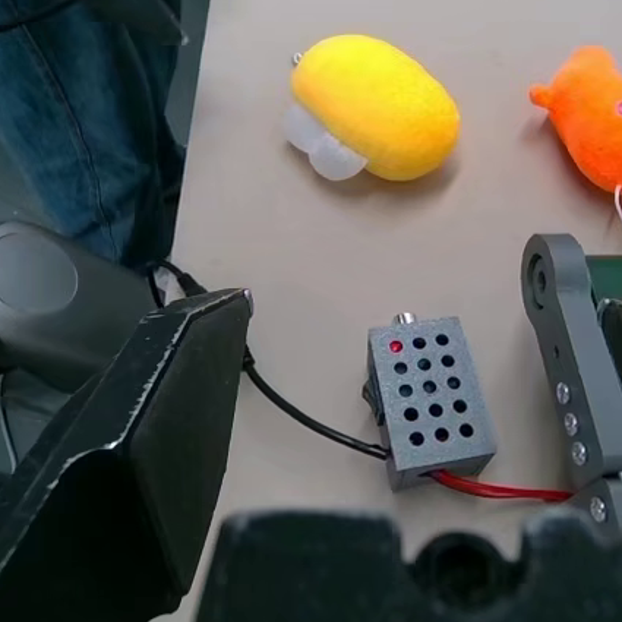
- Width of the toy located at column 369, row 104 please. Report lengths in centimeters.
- My estimate is 8.7 centimeters.
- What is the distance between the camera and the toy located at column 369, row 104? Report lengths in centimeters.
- Around 29.0 centimeters.
